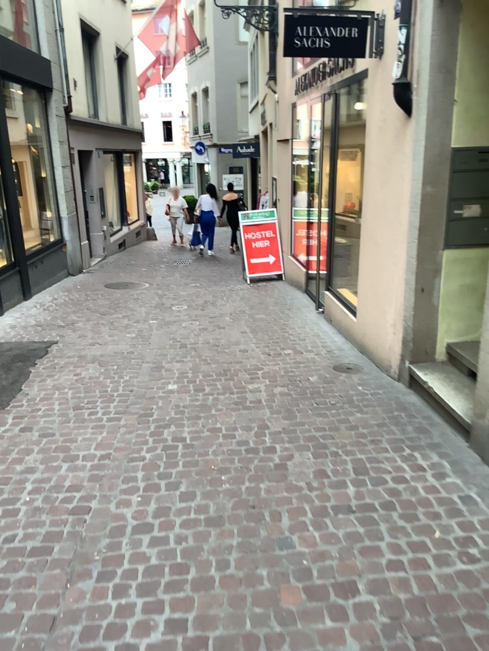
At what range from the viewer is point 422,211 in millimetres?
3699

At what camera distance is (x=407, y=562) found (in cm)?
222

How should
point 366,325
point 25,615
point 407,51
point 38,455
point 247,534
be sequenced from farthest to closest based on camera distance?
1. point 366,325
2. point 407,51
3. point 38,455
4. point 247,534
5. point 25,615

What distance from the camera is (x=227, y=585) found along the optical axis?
2.13 meters

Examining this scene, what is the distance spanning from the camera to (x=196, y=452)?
321 centimetres

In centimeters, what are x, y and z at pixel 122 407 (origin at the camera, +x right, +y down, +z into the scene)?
(-88, 65, 393)

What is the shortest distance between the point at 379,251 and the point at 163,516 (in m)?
2.86

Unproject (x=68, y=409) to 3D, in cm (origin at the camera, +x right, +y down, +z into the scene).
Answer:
(-126, 66, 389)

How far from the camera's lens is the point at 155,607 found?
80.2 inches

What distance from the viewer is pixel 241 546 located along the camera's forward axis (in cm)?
235

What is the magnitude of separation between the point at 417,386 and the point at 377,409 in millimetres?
479

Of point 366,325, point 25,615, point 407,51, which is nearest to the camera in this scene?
point 25,615

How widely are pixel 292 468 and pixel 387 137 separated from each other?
107 inches

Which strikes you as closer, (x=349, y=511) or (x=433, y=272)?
(x=349, y=511)

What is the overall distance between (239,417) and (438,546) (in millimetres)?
1675

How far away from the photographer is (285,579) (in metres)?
2.15

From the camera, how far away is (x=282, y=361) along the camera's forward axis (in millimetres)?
4824

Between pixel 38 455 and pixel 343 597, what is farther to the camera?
pixel 38 455

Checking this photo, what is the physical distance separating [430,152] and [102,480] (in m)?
2.89

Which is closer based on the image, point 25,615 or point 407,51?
point 25,615

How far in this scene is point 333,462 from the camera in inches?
119

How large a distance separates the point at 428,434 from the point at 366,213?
2.05 metres

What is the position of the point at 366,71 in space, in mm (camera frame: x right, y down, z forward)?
(977, -1960, 4277)
